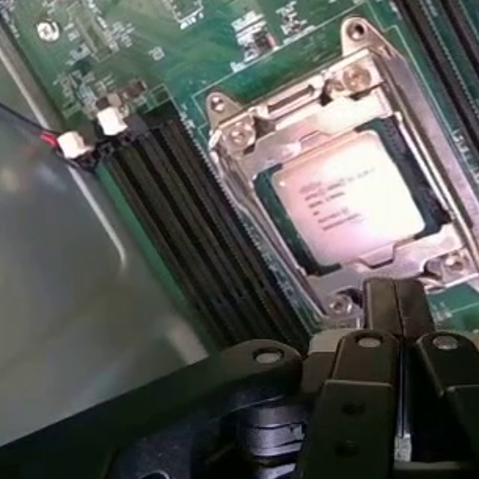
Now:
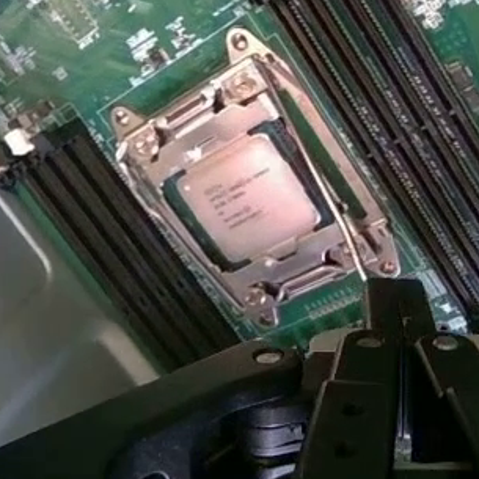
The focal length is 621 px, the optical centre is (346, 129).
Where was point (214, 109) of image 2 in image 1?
[321, 101]
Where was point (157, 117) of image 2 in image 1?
[257, 105]
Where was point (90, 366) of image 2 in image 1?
[158, 363]
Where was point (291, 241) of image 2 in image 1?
[388, 248]
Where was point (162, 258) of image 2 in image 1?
[244, 255]
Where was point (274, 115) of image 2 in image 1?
[386, 112]
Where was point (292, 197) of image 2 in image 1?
[396, 201]
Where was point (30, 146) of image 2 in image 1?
[122, 127]
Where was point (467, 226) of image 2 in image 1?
out of view
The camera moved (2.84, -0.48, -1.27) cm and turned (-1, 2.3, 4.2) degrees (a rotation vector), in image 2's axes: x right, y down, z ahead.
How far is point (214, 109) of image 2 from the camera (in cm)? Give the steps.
In image 1: (321, 101)
Lens distortion: small
Corrected for the turn = (321, 101) rotated by (1, -2.3, -4.2) degrees = (294, 93)
Disparity in x = 294 - 214 = 80 px
Pixels from centre = 294 - 346 = -52 px
Depth = (focal length · move right - pixels from centre · move ahead) / disparity = (621 · 2.84 - (-52) · (-1.27)) / 80 = (1763.64 - 66.04) / 80 = 1697.6 / 80 = 21.2 cm
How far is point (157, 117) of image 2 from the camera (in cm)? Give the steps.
In image 1: (257, 105)
Lens distortion: small
Corrected for the turn = (257, 105) rotated by (1, -2.3, -4.2) degrees = (229, 102)
Disparity in x = 229 - 157 = 72 px
Pixels from centre = 229 - 346 = -117 px
Depth = (focal length · move right - pixels from centre · move ahead) / disparity = (621 · 2.84 - (-117) · (-1.27)) / 72 = (1763.64 - 148.59) / 72 = 1615.05 / 72 = 22.4 cm
